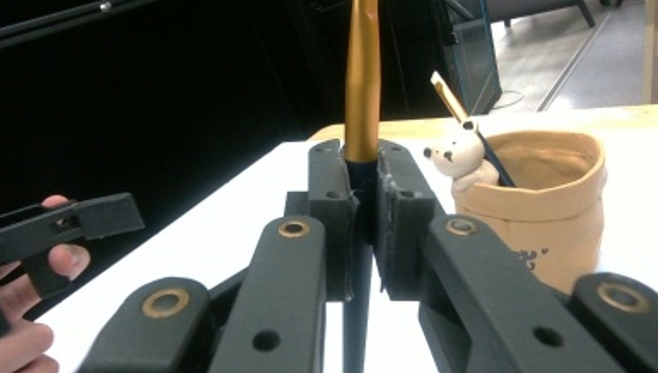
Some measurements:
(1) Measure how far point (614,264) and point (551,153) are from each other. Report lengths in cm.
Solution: Just about 7.4 centimeters.
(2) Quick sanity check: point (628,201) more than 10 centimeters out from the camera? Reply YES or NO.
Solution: YES
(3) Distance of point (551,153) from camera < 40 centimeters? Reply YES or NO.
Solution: YES
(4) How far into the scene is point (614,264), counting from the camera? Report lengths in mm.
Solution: Around 217 millimeters.
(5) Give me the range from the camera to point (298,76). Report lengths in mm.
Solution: Roughly 1472 millimeters.
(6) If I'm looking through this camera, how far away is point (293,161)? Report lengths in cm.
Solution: 53.4 centimeters, roughly.
